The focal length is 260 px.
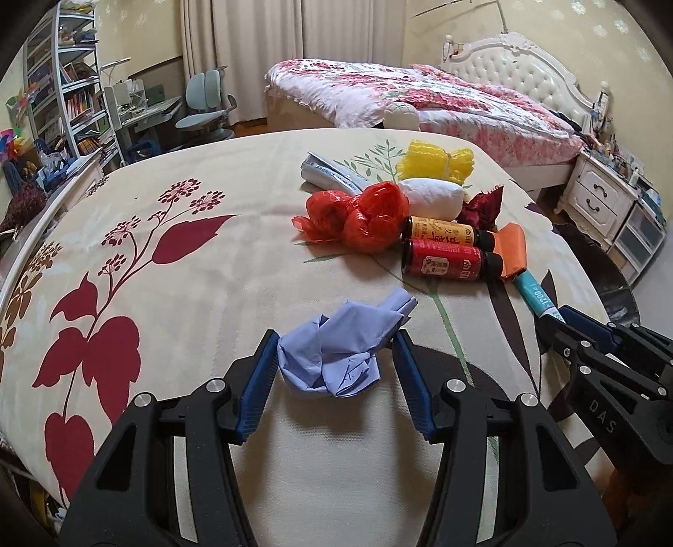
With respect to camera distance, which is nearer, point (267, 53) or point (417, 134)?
point (417, 134)

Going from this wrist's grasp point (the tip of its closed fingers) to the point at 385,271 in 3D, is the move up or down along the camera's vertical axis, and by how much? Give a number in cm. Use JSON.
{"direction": "up", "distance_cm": 3.5}

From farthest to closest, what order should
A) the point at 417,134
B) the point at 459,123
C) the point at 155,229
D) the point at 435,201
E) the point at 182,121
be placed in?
the point at 182,121 → the point at 459,123 → the point at 417,134 → the point at 155,229 → the point at 435,201

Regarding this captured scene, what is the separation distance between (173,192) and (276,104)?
1758 millimetres

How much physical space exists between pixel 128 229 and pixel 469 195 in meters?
0.368

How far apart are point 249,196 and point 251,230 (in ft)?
0.185

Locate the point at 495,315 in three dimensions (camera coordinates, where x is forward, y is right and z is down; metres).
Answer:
(0.145, 0.103, 0.029)

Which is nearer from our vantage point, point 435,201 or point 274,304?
point 274,304

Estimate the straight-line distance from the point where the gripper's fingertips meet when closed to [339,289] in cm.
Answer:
3.7

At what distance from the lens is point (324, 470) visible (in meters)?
0.091

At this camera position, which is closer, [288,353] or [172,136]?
[288,353]

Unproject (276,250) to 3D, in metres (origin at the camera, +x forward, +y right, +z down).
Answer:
(0.183, -0.044, -0.016)

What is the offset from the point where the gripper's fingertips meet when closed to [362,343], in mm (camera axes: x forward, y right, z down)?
(-27, 10, -5)

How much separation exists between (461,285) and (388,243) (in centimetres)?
5.8

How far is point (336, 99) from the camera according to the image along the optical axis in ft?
2.189

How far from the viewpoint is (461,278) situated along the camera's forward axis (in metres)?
0.158

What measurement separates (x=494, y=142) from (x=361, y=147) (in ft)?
2.463

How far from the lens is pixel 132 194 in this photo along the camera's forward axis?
0.877 feet

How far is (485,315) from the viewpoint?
14.6 centimetres

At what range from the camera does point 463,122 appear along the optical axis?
63.8 cm

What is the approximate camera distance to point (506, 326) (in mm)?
140

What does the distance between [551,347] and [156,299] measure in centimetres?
27.7

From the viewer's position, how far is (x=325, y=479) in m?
0.088

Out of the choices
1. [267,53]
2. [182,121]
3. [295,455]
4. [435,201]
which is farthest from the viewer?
[267,53]

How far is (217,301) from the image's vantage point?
153 mm

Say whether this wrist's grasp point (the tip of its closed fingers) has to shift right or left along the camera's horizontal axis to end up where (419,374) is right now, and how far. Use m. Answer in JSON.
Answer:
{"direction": "right", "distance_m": 0.029}

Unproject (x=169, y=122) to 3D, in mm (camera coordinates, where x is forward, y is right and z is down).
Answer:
(1861, -1667, -1482)
